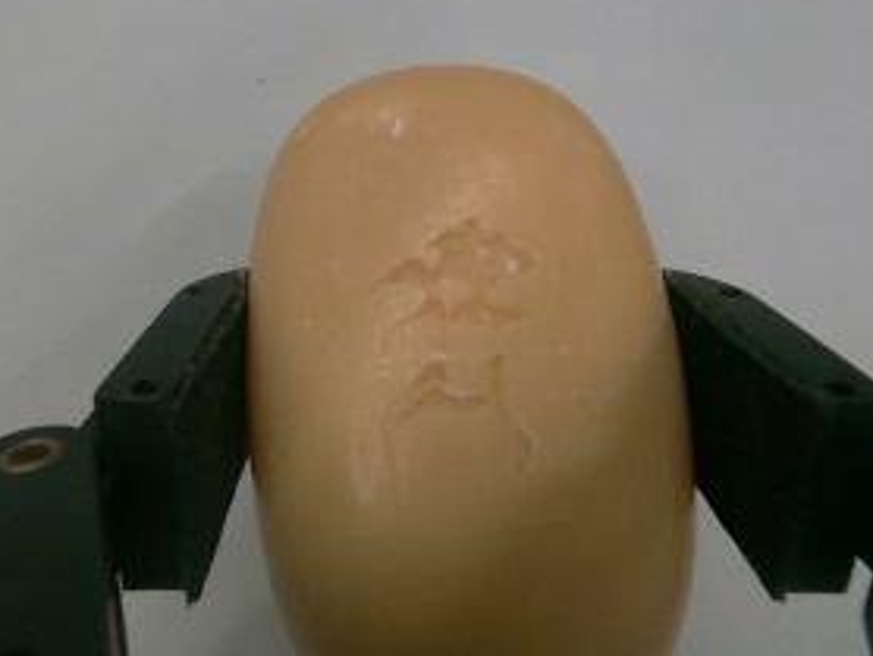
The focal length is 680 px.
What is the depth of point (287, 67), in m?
0.17
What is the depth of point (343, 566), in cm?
7.2
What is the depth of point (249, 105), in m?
0.17
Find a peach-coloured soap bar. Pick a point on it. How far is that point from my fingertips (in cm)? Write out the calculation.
Where the fingertips would meet: at (441, 325), depth ≈ 11.4 cm
Peach-coloured soap bar: at (472, 459), depth ≈ 7.2 cm
Forward = object depth - fingertip depth = 7.2 - 11.4 = -4.2 cm
Right of the fingertips ≈ 0.0 cm
Down from the fingertips ≈ 1.2 cm
Distance = √(forward² + right² + down²) = √((-4.2)² + 0.0² + 1.2²) = 4.4 cm
